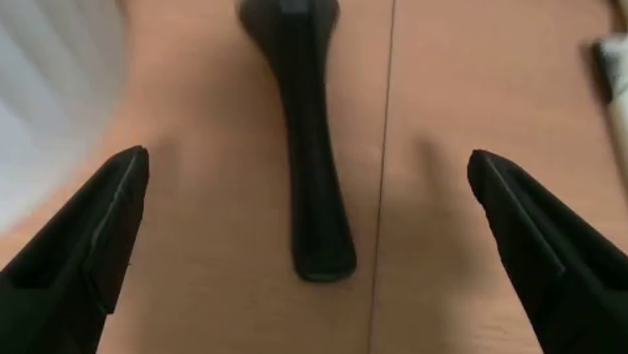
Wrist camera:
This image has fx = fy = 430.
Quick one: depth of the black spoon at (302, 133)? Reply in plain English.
The depth of the black spoon at (302, 133) is 16 centimetres.
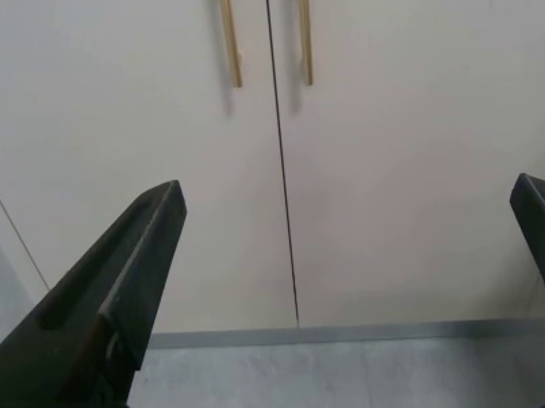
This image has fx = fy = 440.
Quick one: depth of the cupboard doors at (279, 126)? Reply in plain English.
The depth of the cupboard doors at (279, 126) is 50 centimetres.
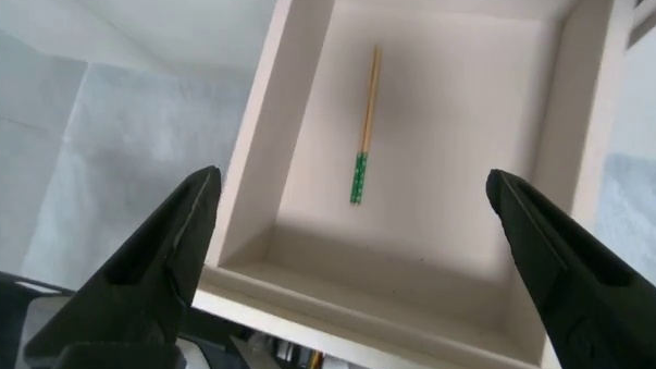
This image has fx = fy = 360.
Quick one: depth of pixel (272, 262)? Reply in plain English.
The depth of pixel (272, 262) is 48 centimetres.
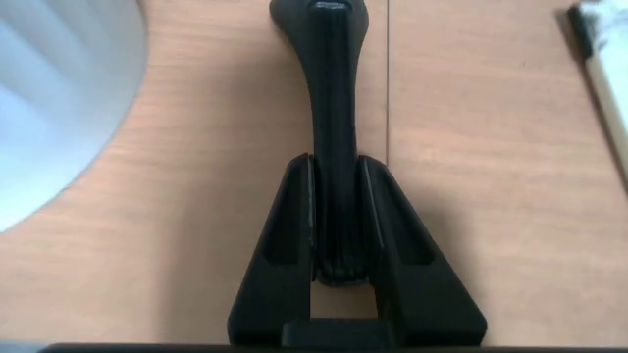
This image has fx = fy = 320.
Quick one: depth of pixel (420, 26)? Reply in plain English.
The depth of pixel (420, 26) is 15 centimetres.
